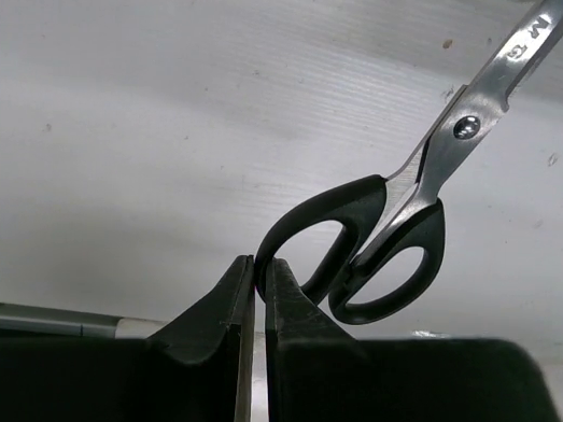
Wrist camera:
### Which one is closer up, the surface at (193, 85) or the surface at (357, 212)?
the surface at (357, 212)

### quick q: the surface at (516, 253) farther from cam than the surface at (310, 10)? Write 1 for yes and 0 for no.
1

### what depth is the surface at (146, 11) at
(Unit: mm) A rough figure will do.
about 205 mm

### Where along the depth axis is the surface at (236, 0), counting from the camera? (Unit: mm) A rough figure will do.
about 208 mm

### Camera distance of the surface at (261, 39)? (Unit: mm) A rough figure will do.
about 217 mm

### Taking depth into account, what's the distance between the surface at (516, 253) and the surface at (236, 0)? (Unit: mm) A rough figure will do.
about 246 mm

